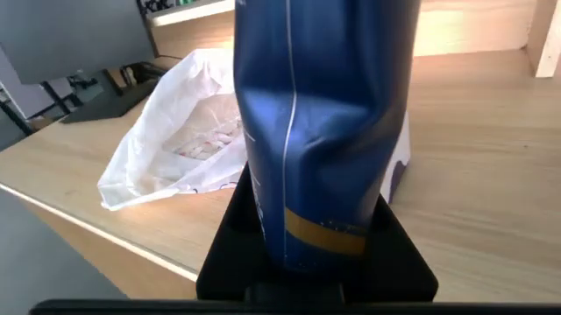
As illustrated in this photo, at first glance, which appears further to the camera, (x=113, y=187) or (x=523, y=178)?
(x=113, y=187)

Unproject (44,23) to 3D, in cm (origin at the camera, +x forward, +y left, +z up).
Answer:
(72.8, 59.2, 34.8)

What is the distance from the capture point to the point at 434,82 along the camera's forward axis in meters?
0.442

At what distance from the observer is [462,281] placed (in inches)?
8.65

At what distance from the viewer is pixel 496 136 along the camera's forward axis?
1.046ft

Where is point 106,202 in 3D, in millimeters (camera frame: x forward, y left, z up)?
(381, 227, -57)

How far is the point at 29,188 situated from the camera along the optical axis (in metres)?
0.566

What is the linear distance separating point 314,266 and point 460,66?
0.509m

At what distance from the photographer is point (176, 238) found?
34.1 cm

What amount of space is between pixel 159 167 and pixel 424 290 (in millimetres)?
442

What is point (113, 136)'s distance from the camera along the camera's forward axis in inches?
25.30

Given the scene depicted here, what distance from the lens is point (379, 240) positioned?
0.251 feet

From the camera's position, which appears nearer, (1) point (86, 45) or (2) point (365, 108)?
(2) point (365, 108)

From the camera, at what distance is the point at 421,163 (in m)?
0.323

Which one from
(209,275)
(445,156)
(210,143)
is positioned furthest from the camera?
(210,143)

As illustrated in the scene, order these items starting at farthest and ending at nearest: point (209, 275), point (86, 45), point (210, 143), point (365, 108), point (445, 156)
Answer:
point (86, 45) > point (210, 143) > point (445, 156) > point (209, 275) > point (365, 108)

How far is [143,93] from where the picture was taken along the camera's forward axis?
78.6 cm

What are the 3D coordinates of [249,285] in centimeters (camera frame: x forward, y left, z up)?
(6.7, 0.7, -2.9)

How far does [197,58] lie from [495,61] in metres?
0.482

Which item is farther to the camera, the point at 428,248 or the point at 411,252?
the point at 428,248

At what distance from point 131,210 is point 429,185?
38.2cm

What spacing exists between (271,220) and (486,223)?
0.261 metres

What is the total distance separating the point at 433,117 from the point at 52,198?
2.064 ft
